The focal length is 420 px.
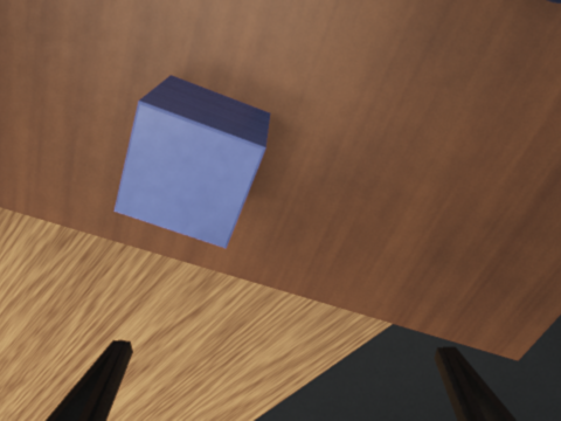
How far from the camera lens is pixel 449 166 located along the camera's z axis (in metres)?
0.170

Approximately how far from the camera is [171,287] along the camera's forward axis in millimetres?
203

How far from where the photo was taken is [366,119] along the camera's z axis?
0.530 feet

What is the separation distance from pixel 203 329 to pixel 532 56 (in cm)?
18.5

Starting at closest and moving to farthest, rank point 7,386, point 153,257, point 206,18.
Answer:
point 206,18 → point 153,257 → point 7,386

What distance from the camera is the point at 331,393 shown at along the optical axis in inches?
60.97

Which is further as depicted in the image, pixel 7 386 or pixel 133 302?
pixel 7 386

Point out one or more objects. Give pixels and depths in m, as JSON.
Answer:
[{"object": "block", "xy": [192, 160], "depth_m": 0.128}]

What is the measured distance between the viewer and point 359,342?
21.9 centimetres

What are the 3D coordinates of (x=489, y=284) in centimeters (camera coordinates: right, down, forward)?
(9.7, 3.5, 19.9)

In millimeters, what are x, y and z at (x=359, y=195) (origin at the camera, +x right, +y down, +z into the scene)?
(33, -6, 177)

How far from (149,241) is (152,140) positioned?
0.253 feet

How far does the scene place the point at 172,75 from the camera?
0.506 ft

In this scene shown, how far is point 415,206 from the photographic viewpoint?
0.588 ft

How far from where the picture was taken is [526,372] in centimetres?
147.5

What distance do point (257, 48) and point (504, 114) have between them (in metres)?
0.095

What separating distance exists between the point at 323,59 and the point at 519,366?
1.646 m
